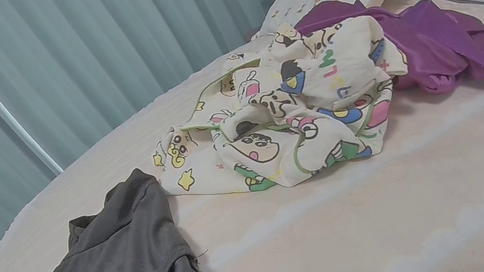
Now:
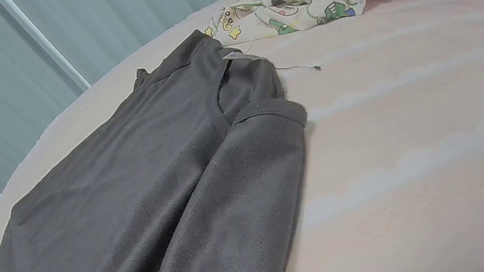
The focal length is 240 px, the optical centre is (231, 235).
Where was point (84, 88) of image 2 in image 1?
[56, 172]
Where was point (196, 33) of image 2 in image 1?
[137, 173]
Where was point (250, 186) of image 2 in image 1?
out of view
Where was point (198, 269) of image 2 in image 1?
out of view
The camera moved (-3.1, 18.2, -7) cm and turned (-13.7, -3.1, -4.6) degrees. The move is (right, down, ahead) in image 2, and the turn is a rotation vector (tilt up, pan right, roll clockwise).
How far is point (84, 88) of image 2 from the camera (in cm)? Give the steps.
Match in image 1: (56, 172)
Lens distortion: too large to triangulate
Depth: about 134.2 cm
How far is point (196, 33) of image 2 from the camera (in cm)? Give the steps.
Match in image 1: (137, 173)
Lens distortion: too large to triangulate
Depth: about 30.6 cm
